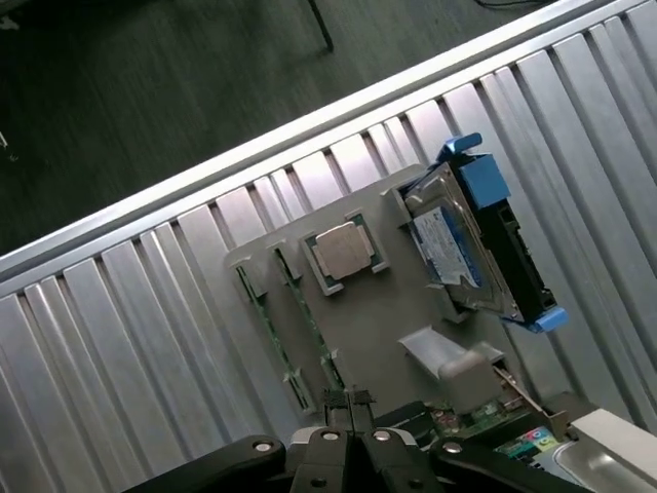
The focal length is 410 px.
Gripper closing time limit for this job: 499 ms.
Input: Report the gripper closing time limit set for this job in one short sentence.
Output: The gripper closing time limit is 499 ms.
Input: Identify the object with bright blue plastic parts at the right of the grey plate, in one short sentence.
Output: It is a hard drive in a caddy with blue plastic parts.
Input: What's the depth to the spot at pixel (358, 367), in metres?
Output: around 0.370 m
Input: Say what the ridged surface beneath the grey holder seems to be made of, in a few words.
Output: Bare silvery metal
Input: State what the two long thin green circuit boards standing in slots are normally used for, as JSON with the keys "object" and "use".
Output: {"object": "memory modules", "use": "holding data temporarily while a computer is running"}
